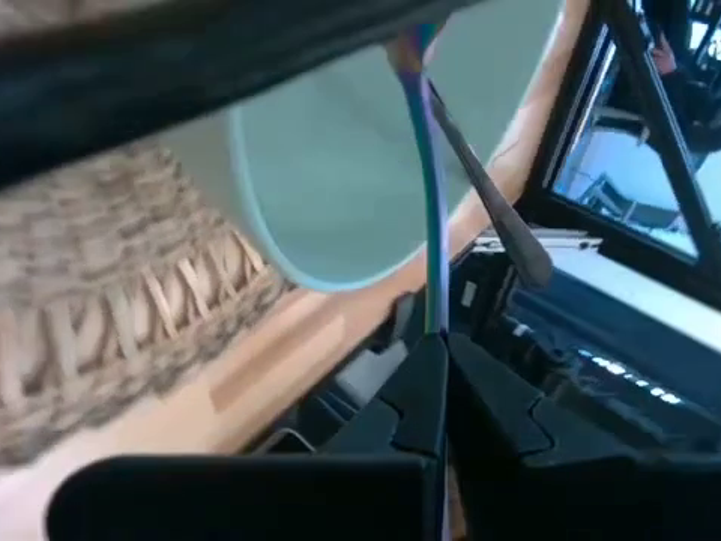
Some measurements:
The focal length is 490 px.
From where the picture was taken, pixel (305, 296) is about 29.4 cm away.
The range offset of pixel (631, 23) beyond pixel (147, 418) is 19.8 cm.
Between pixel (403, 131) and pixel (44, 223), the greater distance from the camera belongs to pixel (403, 131).
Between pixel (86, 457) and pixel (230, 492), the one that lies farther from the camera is pixel (86, 457).
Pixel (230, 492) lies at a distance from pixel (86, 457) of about 21.5 cm.
